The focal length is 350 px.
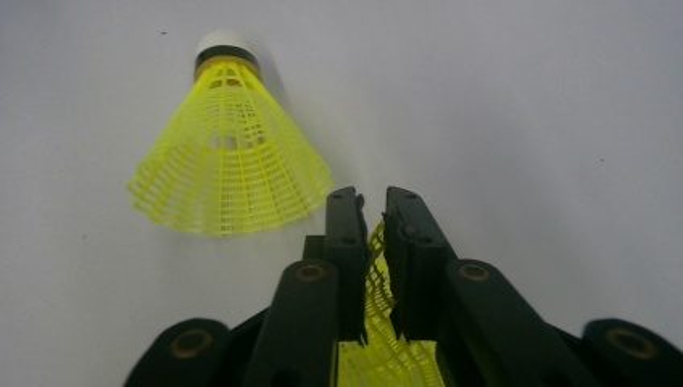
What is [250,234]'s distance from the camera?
0.149 metres

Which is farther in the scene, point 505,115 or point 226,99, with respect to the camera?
point 505,115

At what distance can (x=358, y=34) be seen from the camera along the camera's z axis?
16.7cm

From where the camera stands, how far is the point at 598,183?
153mm

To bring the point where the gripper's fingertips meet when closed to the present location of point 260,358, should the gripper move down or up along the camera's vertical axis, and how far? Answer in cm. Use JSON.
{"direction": "down", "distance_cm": 1.7}

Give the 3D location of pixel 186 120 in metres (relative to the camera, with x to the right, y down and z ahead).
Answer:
(-0.055, -0.026, 0.123)

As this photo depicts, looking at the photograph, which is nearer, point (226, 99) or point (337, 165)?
point (226, 99)

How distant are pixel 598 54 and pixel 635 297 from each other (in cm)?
11.1

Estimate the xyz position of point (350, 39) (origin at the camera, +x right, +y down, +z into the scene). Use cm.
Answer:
(0.5, -7.3, 16.6)

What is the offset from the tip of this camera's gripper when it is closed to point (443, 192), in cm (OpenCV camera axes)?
(3.6, -0.7, 4.0)

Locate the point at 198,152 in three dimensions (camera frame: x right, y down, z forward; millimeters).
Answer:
(-58, -17, 142)

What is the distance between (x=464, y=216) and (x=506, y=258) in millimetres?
24

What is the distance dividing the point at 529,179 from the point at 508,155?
1.4cm

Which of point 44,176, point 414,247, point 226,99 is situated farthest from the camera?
point 44,176

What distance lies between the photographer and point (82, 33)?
0.167 m

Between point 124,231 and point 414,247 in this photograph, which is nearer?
point 414,247

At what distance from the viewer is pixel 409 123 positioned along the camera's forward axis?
158 mm

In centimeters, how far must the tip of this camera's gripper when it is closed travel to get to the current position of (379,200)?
4.0

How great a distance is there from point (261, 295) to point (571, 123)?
6.17 inches

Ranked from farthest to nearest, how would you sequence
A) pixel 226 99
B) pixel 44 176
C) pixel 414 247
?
pixel 44 176, pixel 226 99, pixel 414 247

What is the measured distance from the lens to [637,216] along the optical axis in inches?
5.92

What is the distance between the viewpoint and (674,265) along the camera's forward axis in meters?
0.146

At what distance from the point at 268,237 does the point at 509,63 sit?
0.450ft

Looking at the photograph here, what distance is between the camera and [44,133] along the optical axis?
15.7 cm

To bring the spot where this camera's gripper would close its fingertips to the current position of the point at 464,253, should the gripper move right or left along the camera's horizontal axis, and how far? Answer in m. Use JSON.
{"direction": "right", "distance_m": 0.043}

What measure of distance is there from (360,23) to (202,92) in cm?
8.5

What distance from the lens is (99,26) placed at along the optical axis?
16.7 cm
